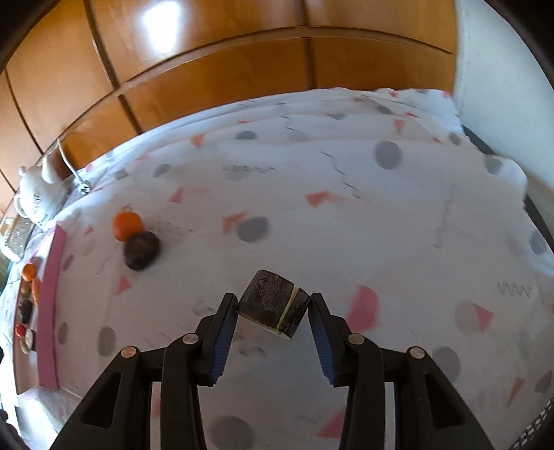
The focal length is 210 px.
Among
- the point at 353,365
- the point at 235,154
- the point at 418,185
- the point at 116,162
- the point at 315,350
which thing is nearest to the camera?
the point at 353,365

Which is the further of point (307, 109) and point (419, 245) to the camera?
point (307, 109)

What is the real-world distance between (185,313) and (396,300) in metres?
0.16

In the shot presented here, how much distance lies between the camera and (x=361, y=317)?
5.02 inches

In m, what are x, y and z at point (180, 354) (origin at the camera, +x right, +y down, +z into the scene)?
(-0.032, 0.040, 0.062)

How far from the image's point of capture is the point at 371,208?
0.582ft

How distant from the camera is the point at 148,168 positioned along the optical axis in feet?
0.95

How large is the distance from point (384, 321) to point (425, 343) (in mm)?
37

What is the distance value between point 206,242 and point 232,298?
0.329ft

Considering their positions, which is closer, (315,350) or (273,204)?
(315,350)

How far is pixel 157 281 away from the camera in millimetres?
174

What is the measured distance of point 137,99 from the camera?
30.4 centimetres

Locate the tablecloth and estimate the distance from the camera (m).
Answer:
(346,180), 0.204 m

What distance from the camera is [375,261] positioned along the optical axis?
149mm

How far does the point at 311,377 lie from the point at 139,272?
7.12 inches

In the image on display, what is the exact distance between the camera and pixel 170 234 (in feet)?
0.67

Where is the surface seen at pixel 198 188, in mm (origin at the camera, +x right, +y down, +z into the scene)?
(-89, -64, 242)

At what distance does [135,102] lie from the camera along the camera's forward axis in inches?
12.14
